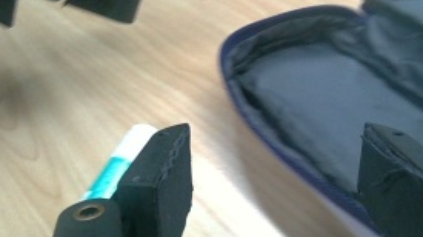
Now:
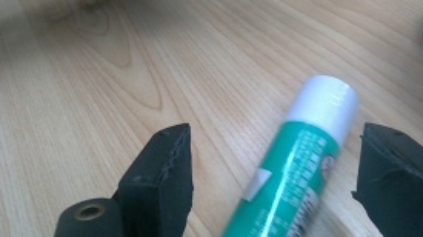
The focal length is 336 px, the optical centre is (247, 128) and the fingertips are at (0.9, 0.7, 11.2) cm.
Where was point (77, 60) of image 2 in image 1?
out of view
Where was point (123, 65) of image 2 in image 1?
[10, 128]
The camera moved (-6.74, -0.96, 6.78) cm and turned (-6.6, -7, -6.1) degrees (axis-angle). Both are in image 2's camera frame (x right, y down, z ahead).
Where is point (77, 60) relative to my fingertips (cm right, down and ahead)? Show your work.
Same point in image 1: out of view, so can't triangulate
Estimated depth: about 19.1 cm
Right of the camera = (x - centre x) * depth / focal length = (77 - 247) * 19.1 / 336 = -9.7 cm
Down from the camera = (y - centre y) * depth / focal length = (60 - 128) * 19.1 / 336 = -3.9 cm
From the fingertips = (right, down, depth) - fingertips = (-9.7, -3.9, 19.1) - (0.9, 0.7, 11.2) = (-10.6, -4.6, 7.9) cm
Would the fingertips close on that exact spot? no
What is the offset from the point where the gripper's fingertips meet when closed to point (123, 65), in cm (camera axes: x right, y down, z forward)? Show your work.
Same point in image 1: (10, 128)
Lens distortion: small
Without the rotation = (10, 128) rotated by (6.6, 7, 6.1) degrees = (68, 69)
Shift in x = 68 - 123 = -55 px
Pixels from centre = 68 - 247 = -179 px
Depth = (focal length * move right - pixels from centre * move ahead) / shift = (336 * (-6.74) - (-179) * 6.78) / (-55) = (-2264.64 - (-1213.62)) / (-55) = -1051.02 / (-55) = 19.1 cm
Right of the camera = (x - centre x) * depth / focal length = (123 - 247) * 19.1 / 336 = -7.0 cm
Down from the camera = (y - centre y) * depth / focal length = (65 - 128) * 19.1 / 336 = -3.6 cm
From the fingertips = (right, down, depth) - fingertips = (-7.0, -3.6, 19.1) - (0.9, 0.7, 11.2) = (-7.9, -4.3, 7.9) cm
Would the fingertips close on that exact spot? no
